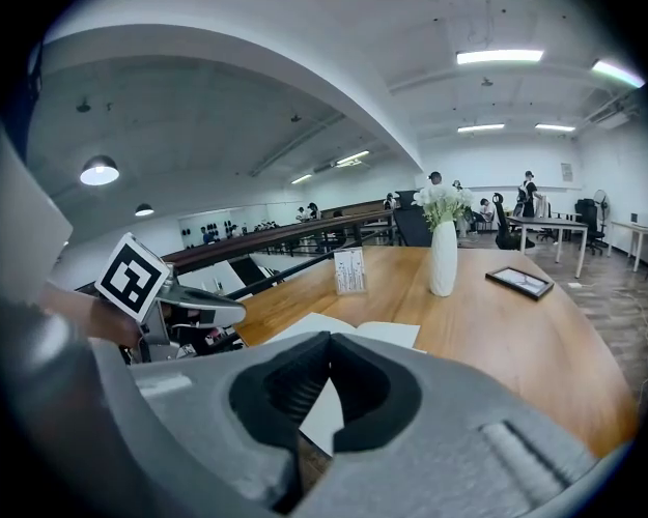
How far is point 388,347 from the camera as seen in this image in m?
0.08

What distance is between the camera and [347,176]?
5.34 metres

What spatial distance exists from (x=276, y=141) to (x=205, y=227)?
352.9 cm

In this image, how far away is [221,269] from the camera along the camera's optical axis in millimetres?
3859

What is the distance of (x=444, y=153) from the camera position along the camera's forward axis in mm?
3491

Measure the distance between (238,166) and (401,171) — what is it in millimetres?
5446

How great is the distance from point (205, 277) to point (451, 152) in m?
8.29

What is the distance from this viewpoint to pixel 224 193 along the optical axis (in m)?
4.60

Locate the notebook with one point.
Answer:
(345,331)

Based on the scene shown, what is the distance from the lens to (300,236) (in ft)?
2.87

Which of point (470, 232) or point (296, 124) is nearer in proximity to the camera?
point (296, 124)

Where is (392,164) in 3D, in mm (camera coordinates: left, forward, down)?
(-2368, 4664, -3300)

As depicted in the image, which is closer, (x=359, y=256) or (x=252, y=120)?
(x=359, y=256)

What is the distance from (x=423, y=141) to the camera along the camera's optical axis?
3.75m

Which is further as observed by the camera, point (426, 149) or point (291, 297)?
point (426, 149)

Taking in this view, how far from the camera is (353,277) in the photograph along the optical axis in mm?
497

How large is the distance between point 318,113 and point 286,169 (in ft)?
9.21

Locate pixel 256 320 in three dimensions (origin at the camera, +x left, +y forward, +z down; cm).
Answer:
(19.4, 41.6, 17.8)
